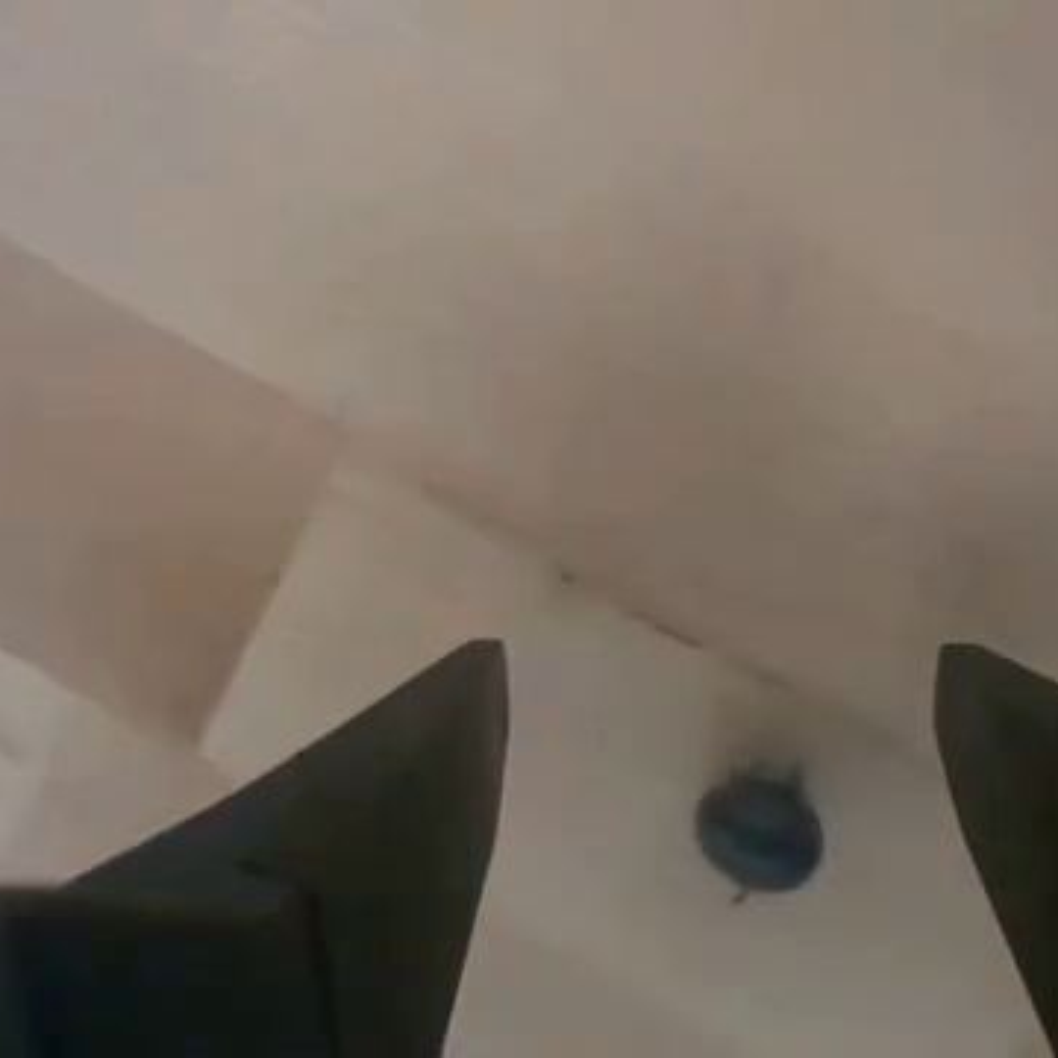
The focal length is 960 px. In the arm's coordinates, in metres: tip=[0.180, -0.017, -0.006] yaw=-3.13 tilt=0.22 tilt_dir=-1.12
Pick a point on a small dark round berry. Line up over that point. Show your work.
Small dark round berry: at (756, 833)
Where the gripper would land: (743, 661)
Gap right in the image ≈ 0.002 m
Gap up in the image ≈ -0.021 m
Image right, in the arm's axes = (cos(yaw), sin(yaw)) = (cos(-3.13), sin(-3.13)) = (-1.000, -0.012)
Image up, in the arm's axes = (-sin(yaw), cos(yaw)) = (0.012, -1.000)
Move = gap right * image right + gap up * image up = 0.002 * (-1.000, -0.012) + (-0.021) * (0.012, -1.000) = (-0.002, 0.021) m
New position = tip + move = (0.180, -0.017) + (-0.002, 0.021) = (0.178, 0.004) m
Length of the move = sqrt((-0.002)^2 + 0.021^2) = 0.021 m
Already lined up (within 0.02 m)? 0.021 >= 0.02, so no
